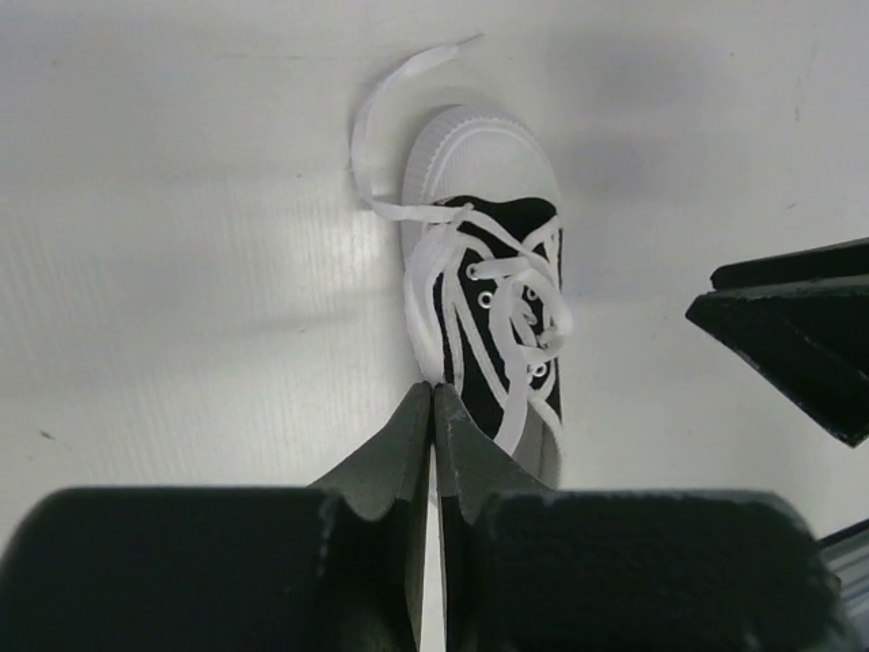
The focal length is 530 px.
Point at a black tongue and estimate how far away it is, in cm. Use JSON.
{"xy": [520, 216], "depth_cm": 28.8}
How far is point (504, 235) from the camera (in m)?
0.273
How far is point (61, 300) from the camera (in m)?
0.251
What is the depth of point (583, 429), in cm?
39.0
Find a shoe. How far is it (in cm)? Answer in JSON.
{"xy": [490, 322], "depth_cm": 26.8}
